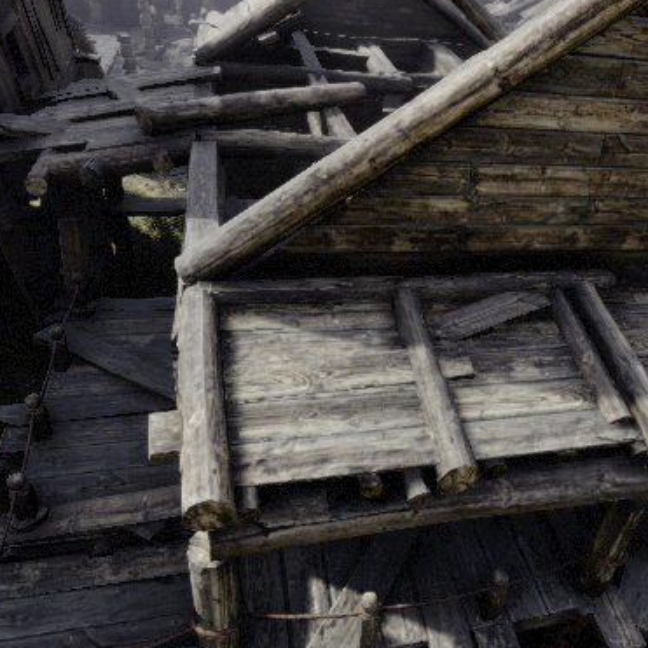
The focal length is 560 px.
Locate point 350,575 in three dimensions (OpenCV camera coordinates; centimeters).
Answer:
(34, 317, 673)

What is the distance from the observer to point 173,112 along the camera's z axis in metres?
9.70

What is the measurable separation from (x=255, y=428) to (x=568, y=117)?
4430 mm

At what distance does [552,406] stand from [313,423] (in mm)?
2467

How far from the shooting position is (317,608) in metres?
6.41

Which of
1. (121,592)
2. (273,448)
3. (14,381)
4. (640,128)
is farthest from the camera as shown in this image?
(14,381)

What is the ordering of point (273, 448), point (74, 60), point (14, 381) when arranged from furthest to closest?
point (74, 60)
point (14, 381)
point (273, 448)

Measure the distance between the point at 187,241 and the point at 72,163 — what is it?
3.86 m

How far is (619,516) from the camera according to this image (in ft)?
18.7

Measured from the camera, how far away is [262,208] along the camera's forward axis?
19.5ft

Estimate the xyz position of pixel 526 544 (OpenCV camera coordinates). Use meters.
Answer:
(2.76, 3.00, 7.03)

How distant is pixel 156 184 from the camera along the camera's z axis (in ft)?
71.8

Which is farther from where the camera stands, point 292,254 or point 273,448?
point 292,254

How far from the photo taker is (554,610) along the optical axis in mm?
6280

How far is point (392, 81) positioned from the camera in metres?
14.1

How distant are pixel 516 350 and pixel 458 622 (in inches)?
132

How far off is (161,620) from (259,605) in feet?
3.56

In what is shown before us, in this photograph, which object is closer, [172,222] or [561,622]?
[561,622]

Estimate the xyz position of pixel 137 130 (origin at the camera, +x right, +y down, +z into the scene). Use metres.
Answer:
(-3.02, -3.17, 10.35)

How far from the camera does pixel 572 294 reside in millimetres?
6526

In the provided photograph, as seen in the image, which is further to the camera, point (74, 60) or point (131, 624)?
point (74, 60)

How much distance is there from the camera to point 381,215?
6139 millimetres

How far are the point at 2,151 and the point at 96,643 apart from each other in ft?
25.8
